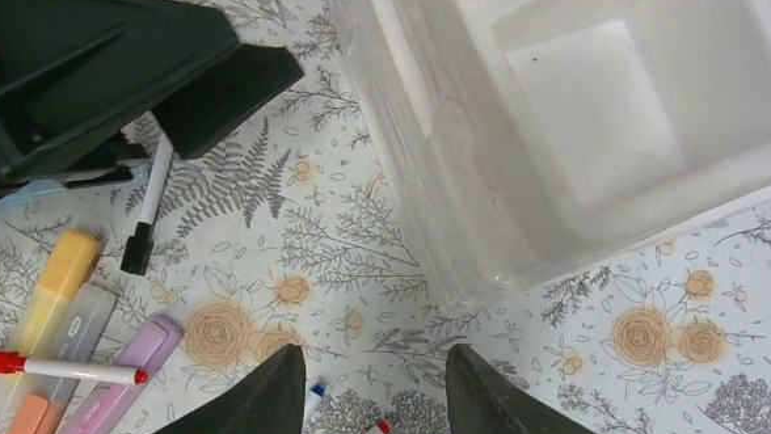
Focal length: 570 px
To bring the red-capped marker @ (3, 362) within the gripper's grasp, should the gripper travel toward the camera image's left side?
yes
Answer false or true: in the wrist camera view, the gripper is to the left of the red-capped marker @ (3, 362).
false
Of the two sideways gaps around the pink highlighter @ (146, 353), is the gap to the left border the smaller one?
yes
